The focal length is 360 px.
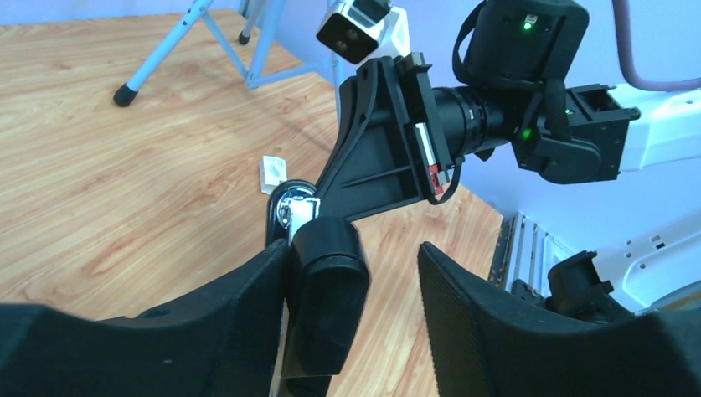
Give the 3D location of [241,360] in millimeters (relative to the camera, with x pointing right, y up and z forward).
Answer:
(-25, -37, 82)

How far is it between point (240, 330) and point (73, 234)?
1.096ft

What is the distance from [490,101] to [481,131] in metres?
0.025

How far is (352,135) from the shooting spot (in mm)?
240

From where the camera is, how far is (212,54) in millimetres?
619

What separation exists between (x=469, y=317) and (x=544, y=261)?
0.684 meters

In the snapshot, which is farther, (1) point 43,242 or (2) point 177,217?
(2) point 177,217

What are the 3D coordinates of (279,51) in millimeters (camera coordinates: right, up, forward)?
(-145, 300, 741)

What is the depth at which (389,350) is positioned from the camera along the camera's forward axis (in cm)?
39.4

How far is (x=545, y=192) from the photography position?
0.700 metres

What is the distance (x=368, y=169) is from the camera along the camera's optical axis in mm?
243

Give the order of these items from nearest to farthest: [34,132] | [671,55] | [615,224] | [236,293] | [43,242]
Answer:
[236,293], [43,242], [34,132], [671,55], [615,224]

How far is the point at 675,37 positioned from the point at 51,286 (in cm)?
80.1

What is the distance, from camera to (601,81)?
570 mm

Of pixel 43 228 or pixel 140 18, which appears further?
pixel 140 18

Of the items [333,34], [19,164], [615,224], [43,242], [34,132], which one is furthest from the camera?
[615,224]

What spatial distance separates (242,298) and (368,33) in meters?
0.233

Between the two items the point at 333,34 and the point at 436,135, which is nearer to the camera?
the point at 436,135

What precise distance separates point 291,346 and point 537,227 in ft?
2.419

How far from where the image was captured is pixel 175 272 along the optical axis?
0.346 meters

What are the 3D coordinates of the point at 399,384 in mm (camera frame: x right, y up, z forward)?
(51, -194, 373)

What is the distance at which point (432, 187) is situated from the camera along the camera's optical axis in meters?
0.239

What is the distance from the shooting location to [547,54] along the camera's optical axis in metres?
0.248
